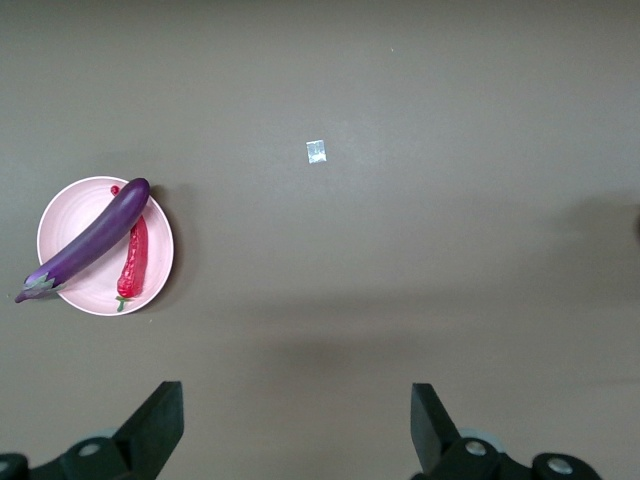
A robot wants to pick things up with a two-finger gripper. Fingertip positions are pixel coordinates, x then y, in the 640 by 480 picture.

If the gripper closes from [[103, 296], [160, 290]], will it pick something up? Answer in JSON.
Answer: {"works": false, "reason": "too_narrow"}

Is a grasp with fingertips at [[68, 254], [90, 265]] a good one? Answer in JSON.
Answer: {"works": false, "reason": "too_narrow"}

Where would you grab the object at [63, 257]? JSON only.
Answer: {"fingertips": [[53, 244], [104, 274]]}

